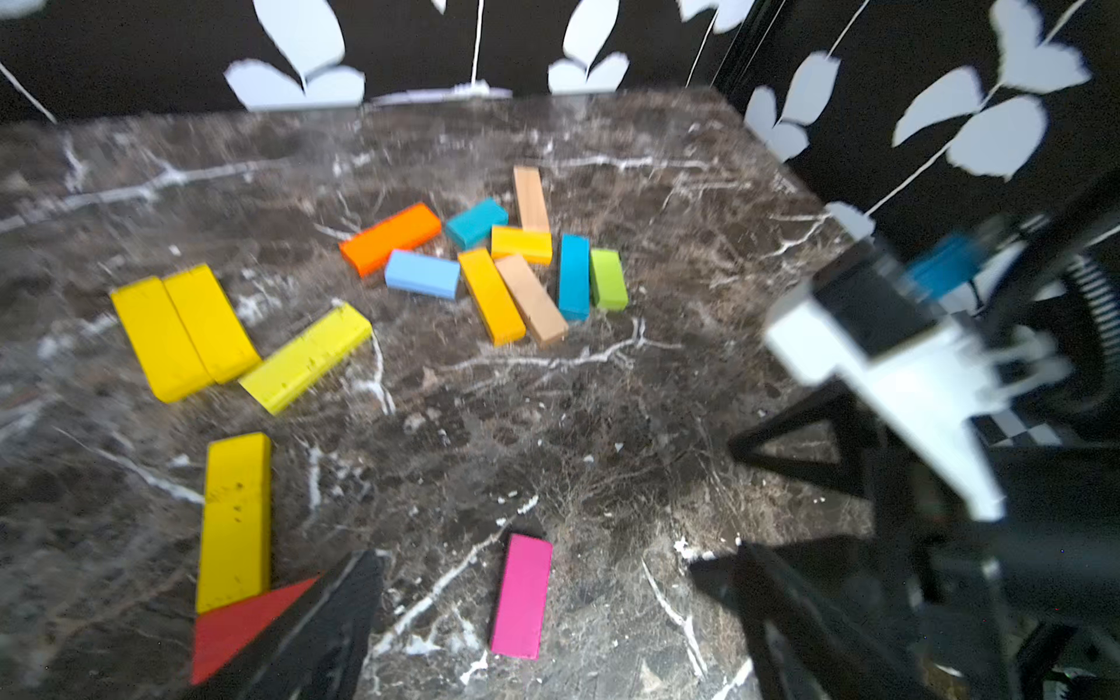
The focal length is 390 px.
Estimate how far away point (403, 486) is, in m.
0.274
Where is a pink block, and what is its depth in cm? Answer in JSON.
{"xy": [521, 596], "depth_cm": 24.4}
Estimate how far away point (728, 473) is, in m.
0.331
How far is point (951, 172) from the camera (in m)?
0.492
